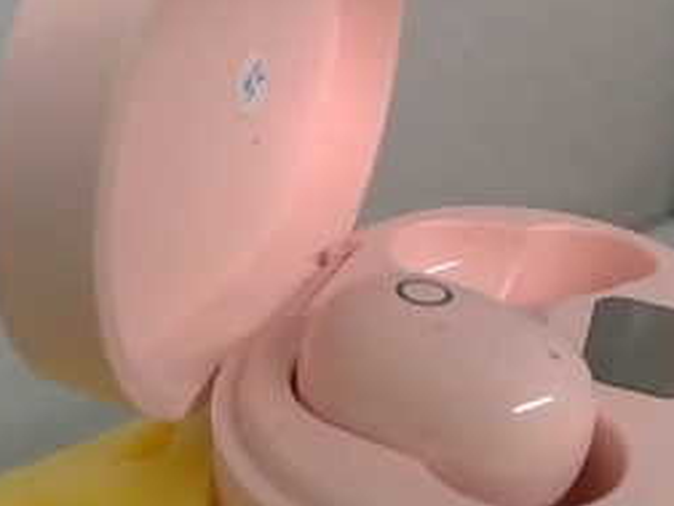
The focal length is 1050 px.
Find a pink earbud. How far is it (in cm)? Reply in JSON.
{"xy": [434, 370], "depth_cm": 6.7}
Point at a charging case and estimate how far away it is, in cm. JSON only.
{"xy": [191, 105], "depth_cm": 8.1}
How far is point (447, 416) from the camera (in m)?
0.065
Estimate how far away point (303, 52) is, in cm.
9.9
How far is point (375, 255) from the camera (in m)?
0.094
